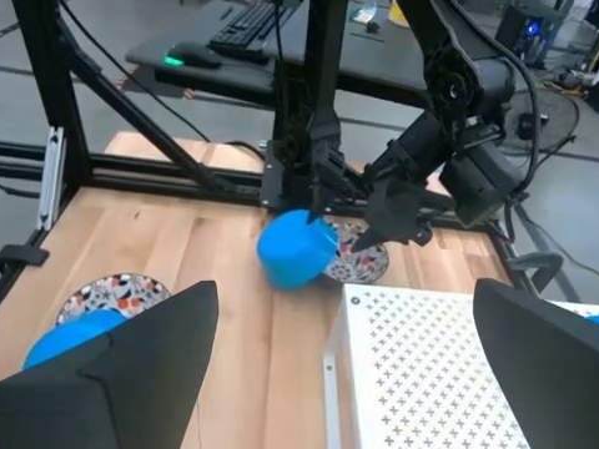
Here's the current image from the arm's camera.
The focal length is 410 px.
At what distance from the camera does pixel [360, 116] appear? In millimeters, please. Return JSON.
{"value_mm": 2881}

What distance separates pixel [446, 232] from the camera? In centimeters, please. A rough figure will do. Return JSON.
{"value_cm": 73}

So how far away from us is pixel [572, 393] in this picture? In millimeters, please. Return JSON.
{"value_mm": 71}

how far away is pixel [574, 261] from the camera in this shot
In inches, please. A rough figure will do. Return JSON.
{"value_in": 84}

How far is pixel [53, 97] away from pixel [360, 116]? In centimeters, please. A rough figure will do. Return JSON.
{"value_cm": 250}

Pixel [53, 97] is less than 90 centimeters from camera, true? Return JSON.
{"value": true}

